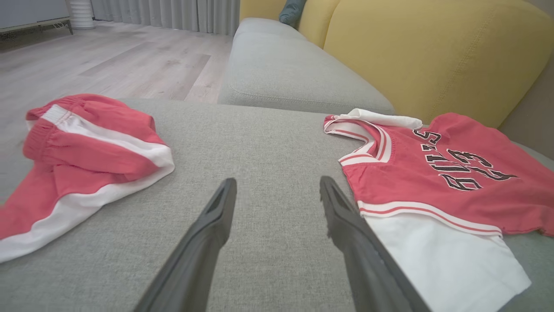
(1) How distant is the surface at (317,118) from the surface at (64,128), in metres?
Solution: 0.349 m.
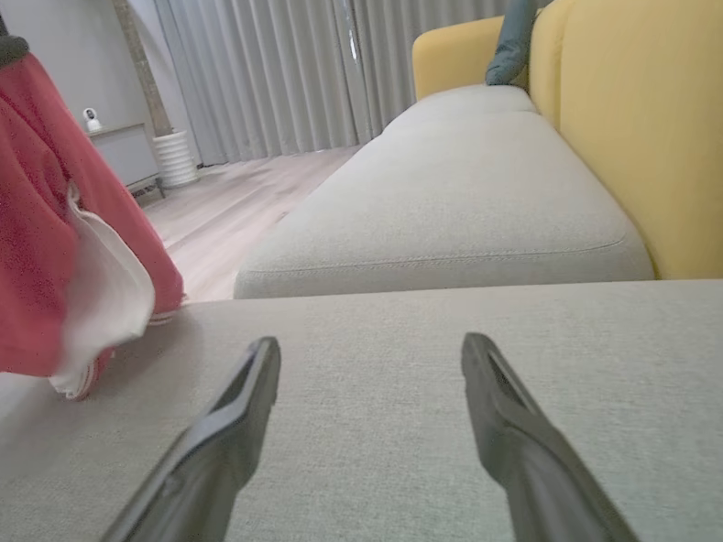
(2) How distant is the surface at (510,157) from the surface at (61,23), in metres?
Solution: 3.185 m.
